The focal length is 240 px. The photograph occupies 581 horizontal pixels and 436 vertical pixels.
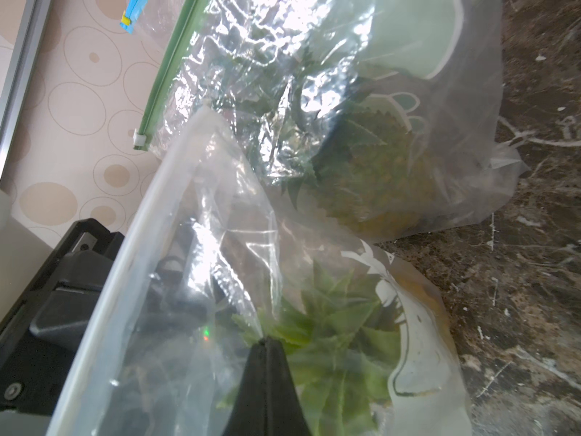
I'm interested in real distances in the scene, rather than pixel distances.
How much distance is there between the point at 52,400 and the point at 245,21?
0.211m

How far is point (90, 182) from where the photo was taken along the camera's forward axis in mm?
566

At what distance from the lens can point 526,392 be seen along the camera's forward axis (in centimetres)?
22.3

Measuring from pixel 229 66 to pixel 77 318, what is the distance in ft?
0.487

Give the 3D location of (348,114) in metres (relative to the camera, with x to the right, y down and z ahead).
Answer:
(0.029, -0.050, 0.131)

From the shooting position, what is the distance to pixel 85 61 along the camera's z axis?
1.586ft

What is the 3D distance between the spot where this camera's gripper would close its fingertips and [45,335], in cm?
11.3

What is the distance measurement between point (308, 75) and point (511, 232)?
247 millimetres

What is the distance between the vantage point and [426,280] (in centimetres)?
27.9

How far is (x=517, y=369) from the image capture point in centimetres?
22.9

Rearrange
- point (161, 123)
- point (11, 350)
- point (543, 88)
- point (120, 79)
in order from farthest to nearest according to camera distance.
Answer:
point (120, 79)
point (543, 88)
point (161, 123)
point (11, 350)

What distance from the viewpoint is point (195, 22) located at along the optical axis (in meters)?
0.129

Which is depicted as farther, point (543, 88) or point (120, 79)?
point (120, 79)

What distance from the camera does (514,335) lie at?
23.5 cm

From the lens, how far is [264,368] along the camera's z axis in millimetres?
77

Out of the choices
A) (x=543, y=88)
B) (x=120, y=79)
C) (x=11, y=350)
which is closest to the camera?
(x=11, y=350)

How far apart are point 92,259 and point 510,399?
1.105 feet

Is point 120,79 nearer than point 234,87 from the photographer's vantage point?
No

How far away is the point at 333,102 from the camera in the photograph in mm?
125

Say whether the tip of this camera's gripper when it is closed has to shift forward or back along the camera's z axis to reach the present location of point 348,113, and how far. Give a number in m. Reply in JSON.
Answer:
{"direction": "forward", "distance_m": 0.036}

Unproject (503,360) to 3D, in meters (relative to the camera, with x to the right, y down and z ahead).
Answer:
(0.185, 0.117, 0.235)

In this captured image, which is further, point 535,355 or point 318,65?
point 535,355

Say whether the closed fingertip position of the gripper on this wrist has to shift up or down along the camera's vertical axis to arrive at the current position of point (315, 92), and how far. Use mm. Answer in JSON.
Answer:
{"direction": "up", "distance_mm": 110}

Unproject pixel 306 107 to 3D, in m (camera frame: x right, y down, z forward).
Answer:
(0.008, -0.055, 0.132)

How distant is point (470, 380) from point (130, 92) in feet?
2.509

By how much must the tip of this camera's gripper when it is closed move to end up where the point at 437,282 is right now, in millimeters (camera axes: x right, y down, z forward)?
(165, 14, 184)

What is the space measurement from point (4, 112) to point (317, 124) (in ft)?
2.136
